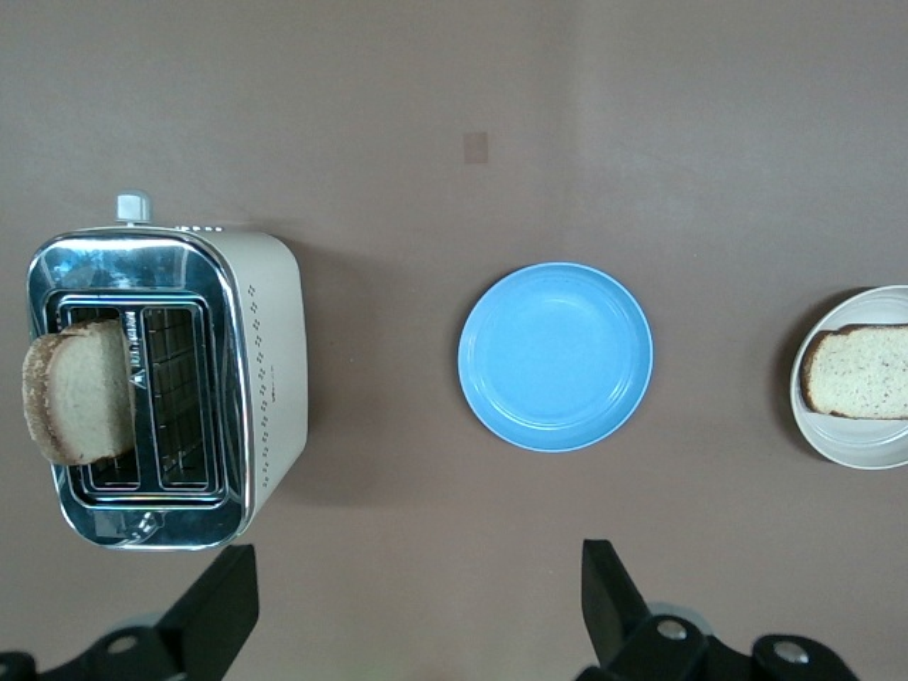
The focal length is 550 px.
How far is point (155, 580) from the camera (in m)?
0.632
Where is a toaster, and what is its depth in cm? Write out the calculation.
Position in the image: (206, 298)
Opposite edges: (159, 228), (185, 547)
Apparent size = sqrt((185 - 159)^2 + (547 - 228)^2) = 320 px
True size: about 24.5 cm
Distance from the camera = focal length * true size / apparent size = 550 * 24.5 / 320 = 42.1 cm
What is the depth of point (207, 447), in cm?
41.5
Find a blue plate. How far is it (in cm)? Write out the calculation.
Position in the image: (556, 341)
Opposite edges: (458, 357), (651, 357)
Apparent size = 651 - 458 = 193 px
True size: about 19.9 cm
Distance from the camera = focal length * true size / apparent size = 550 * 19.9 / 193 = 56.7 cm
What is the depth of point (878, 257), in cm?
56.3
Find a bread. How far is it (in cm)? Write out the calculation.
Position in the image: (77, 390)
Opposite edges: (70, 325), (83, 462)
Apparent size = sqrt((83 - 70)^2 + (462 - 325)^2) = 138 px
True size: about 9.7 cm
Distance from the camera = focal length * true size / apparent size = 550 * 9.7 / 138 = 38.7 cm
